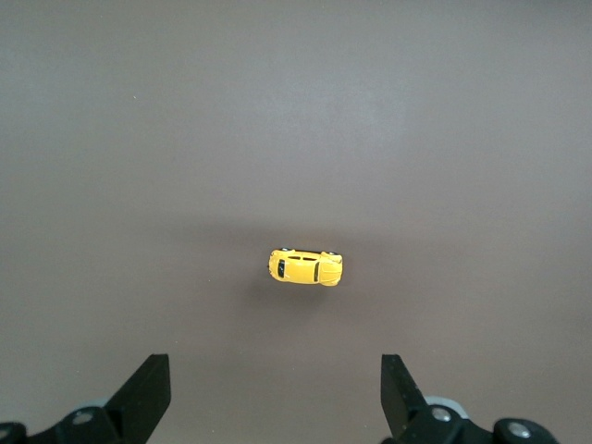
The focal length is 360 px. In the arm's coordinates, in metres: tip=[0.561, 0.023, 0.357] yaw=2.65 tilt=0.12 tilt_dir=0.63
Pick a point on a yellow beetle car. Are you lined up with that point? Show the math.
Yellow beetle car: at (292, 265)
Going straight down, the gripper lands at: (305, 218)
Offset right in the picture ≈ -0.017 m
Offset up in the picture ≈ -0.059 m
Picture right, in the arm's axes = (cos(yaw), sin(yaw)) = (cos(2.65), sin(2.65)) = (-0.882, 0.472)
Picture up, in the arm's axes = (-sin(yaw), cos(yaw)) = (-0.472, -0.882)
Move = offset right · picture right + offset up · picture up = -0.017 · (-0.882, 0.472) + (-0.059) · (-0.472, -0.882) = (0.043, 0.044) m
Goal = tip + move = (0.561, 0.023) + (0.043, 0.044) = (0.604, 0.067) m
Distance to move = √(0.043² + 0.044²) = 0.062 m
Lined up (within 0.02 m)? 0.062 ≥ 0.02, so no
